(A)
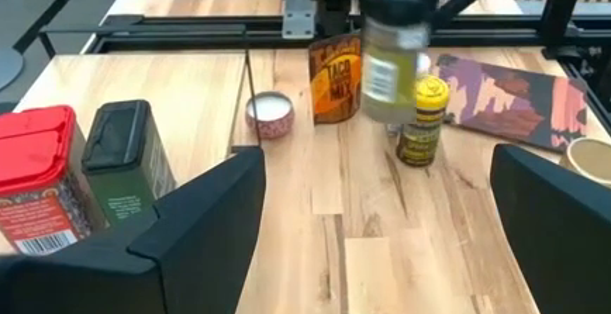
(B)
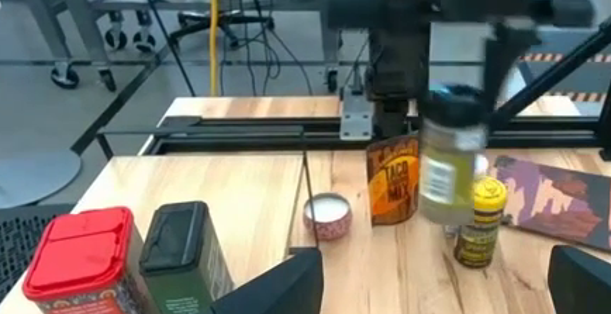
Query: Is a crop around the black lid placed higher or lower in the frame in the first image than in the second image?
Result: higher
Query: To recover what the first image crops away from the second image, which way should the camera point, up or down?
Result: up
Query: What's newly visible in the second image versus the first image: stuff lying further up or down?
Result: up
